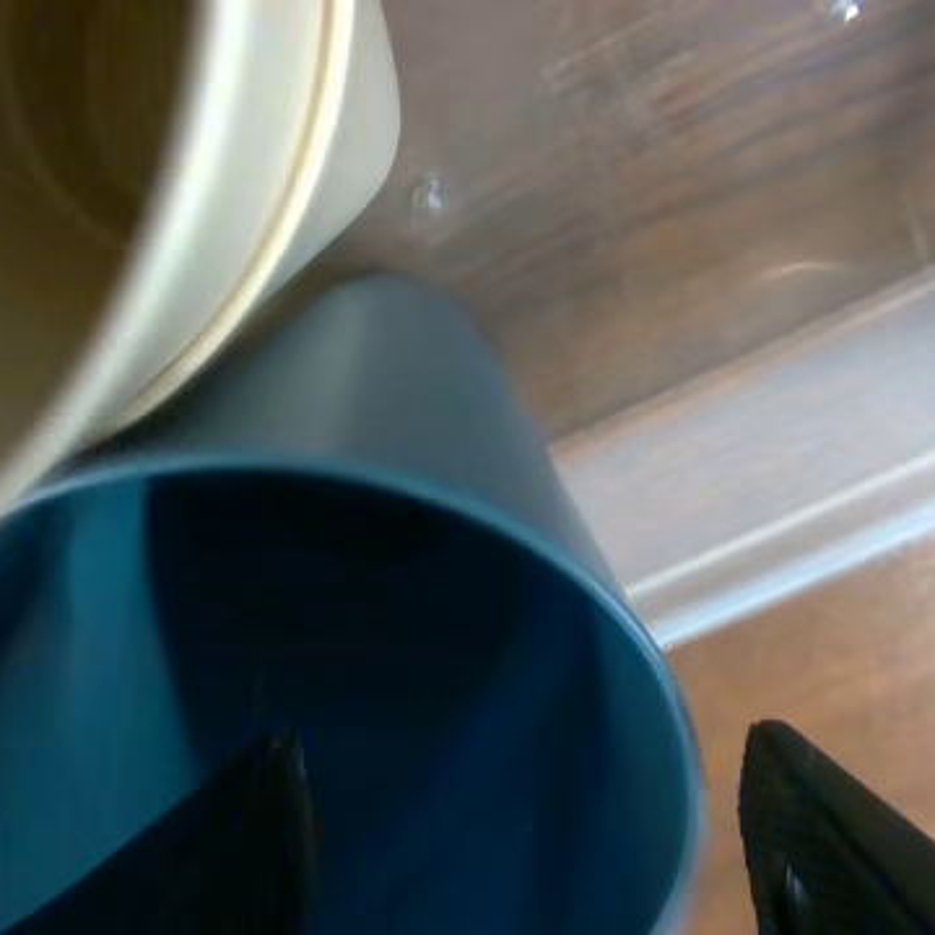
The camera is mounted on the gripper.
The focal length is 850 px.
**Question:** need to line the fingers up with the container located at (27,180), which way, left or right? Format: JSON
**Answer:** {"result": "left"}

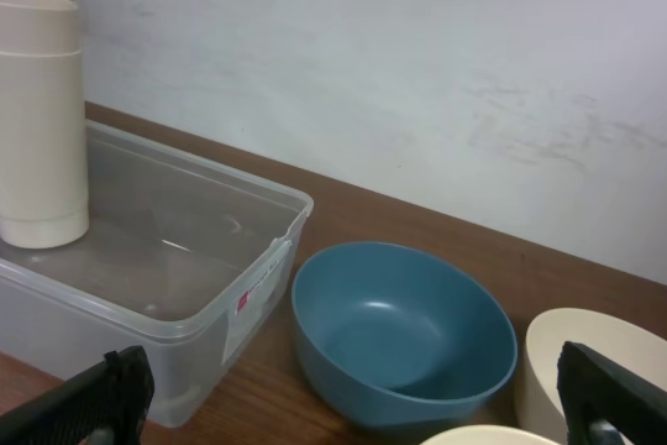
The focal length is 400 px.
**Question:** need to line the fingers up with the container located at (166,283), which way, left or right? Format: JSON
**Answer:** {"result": "left"}

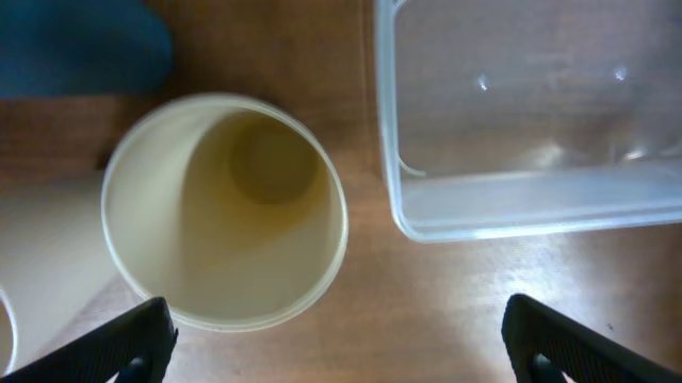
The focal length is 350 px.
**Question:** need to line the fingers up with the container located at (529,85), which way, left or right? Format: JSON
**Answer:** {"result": "right"}

